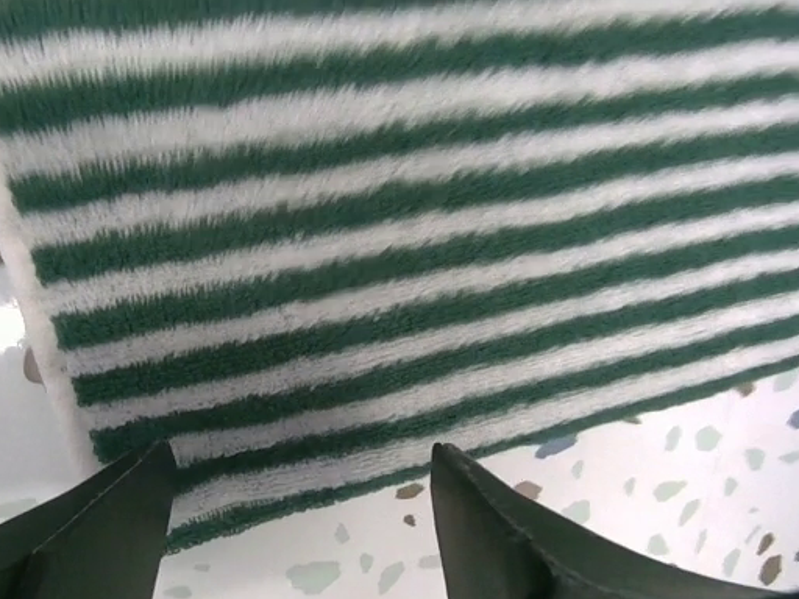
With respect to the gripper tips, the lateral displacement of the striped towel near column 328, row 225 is 0.7 cm right.
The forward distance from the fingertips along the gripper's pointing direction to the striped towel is 6.0 cm.
